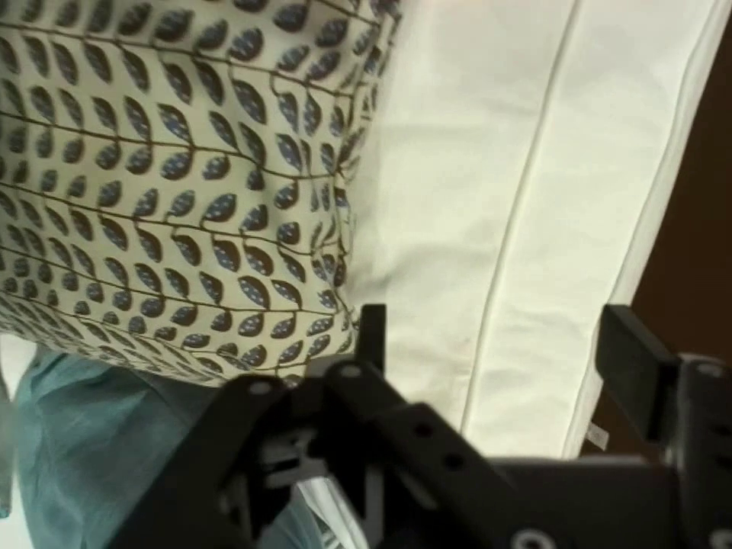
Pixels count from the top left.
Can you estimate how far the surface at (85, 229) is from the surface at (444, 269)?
around 248 mm
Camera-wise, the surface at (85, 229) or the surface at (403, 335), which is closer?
the surface at (85, 229)
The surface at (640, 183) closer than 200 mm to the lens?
nope
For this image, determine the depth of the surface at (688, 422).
around 95 mm
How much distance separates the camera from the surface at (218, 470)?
around 91 mm
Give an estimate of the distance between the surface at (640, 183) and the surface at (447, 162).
around 157 mm
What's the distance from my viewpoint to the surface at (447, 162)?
around 403 mm
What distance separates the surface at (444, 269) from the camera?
around 435 mm
